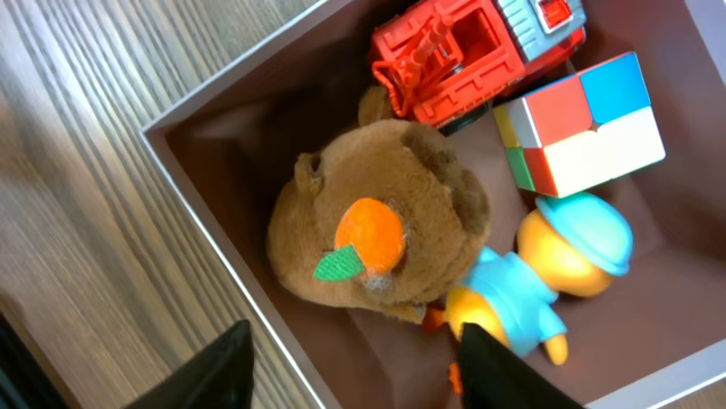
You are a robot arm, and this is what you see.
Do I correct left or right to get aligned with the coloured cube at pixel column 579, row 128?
Right
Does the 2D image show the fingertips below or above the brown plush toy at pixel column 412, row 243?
Below
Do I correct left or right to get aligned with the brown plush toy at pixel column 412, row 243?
Right
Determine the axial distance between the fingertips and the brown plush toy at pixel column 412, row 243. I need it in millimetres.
Approximately 32 mm
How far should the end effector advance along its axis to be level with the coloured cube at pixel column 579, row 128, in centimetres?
Approximately 8.9 cm
